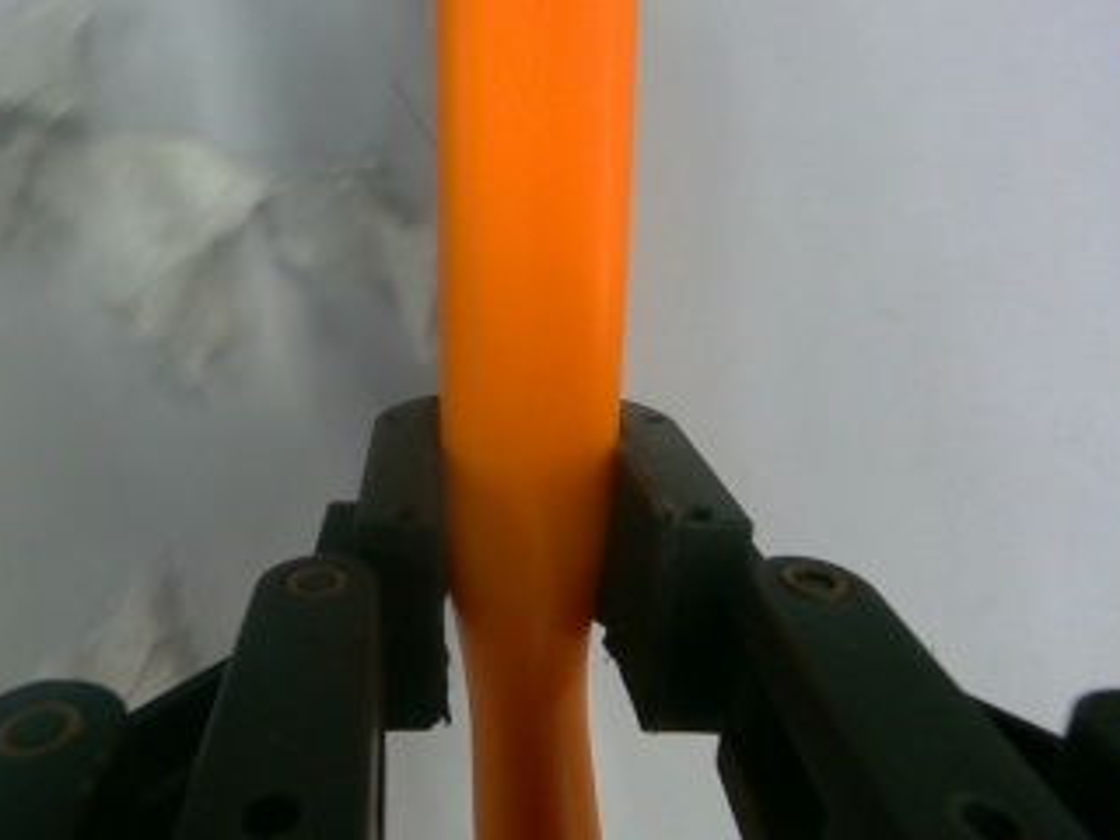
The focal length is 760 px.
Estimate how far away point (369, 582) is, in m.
0.072
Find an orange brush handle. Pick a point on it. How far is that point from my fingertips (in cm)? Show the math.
Where the fingertips would meet: at (510, 463), depth: about 11.2 cm
Orange brush handle: at (537, 54), depth: about 7.8 cm
Ahead = object depth - fingertip depth = 7.8 - 11.2 = -3.4 cm
Right of the fingertips: about 0.0 cm
Down from the fingertips: about -4.4 cm
Straight-line distance = sqrt(ahead^2 + right^2 + down^2) = sqrt((-3.4)^2 + 0.0^2 + (-4.4)^2) = 5.6 cm
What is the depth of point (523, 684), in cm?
9.5
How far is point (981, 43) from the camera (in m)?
0.179
